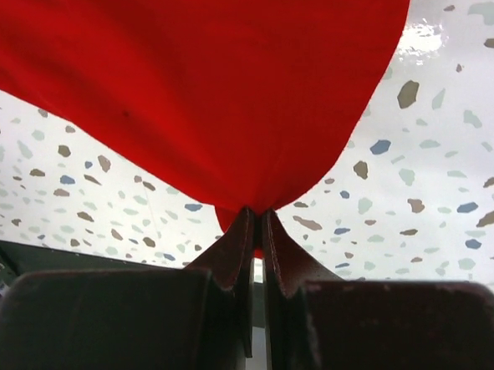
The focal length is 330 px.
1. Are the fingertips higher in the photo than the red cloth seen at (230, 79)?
no
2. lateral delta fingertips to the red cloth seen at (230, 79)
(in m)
left 0.020 m
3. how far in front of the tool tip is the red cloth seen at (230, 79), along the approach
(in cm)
10.7 cm
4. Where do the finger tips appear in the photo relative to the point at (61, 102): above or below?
below
